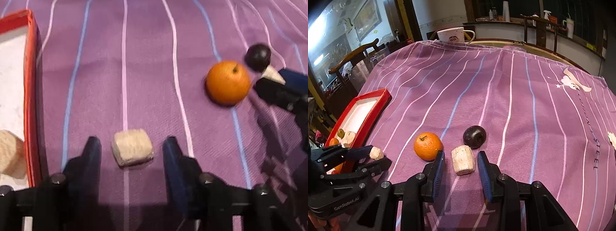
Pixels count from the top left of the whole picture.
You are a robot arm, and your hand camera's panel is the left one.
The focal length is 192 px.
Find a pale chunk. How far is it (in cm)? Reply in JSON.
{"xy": [132, 146], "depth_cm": 10.7}
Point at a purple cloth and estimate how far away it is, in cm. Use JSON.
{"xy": [133, 23], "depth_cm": 18.1}
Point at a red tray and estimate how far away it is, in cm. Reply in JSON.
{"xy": [32, 82], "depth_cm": 13.2}
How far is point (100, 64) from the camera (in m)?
0.157
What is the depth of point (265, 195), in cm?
5.8
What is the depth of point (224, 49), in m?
0.169
